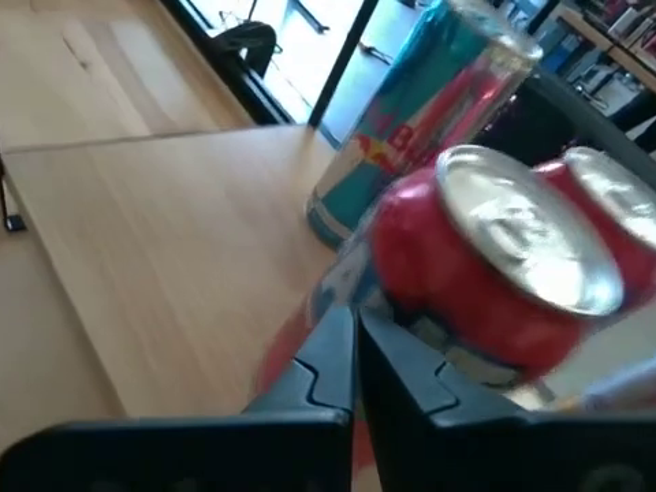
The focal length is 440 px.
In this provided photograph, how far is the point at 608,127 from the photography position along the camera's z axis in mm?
2417

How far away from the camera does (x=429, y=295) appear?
0.10 metres

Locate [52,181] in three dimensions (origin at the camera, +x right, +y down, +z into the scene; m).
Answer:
(-0.126, -0.030, 0.199)

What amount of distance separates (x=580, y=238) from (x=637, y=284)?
0.160ft

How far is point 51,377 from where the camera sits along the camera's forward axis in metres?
0.19

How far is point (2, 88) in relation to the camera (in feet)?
0.91

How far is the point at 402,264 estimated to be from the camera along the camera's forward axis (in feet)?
0.35

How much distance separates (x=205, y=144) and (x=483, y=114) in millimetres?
157

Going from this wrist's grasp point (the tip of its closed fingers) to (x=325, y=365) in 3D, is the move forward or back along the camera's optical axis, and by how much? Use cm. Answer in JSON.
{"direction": "back", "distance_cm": 3.8}

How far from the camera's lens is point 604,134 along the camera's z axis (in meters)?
2.42

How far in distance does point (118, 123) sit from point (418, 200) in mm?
270

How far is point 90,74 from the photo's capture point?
32.4 centimetres

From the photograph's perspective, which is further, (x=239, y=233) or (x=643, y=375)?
(x=239, y=233)

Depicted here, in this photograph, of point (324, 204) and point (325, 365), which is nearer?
point (325, 365)

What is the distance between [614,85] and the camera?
2751 millimetres

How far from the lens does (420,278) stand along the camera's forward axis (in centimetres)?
10.3

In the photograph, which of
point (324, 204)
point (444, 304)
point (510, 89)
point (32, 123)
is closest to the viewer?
point (444, 304)

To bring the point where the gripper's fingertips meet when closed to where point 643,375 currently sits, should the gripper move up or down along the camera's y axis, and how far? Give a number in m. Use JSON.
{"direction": "down", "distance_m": 0.031}

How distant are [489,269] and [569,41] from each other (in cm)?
329.8

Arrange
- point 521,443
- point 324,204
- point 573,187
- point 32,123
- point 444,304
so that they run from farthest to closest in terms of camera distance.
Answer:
point 32,123, point 324,204, point 573,187, point 444,304, point 521,443

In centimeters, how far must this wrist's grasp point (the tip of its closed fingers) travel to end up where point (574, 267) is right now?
5.4

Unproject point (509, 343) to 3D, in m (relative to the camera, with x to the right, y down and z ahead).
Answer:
(0.041, 0.022, 0.101)

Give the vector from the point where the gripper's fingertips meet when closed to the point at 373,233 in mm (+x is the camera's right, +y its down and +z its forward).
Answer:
(3, -22, 5)

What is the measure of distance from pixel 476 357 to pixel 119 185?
0.18m

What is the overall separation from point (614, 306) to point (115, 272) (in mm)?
178

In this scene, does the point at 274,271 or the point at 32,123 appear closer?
the point at 274,271

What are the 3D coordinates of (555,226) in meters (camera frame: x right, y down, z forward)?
(0.061, -0.005, 0.120)
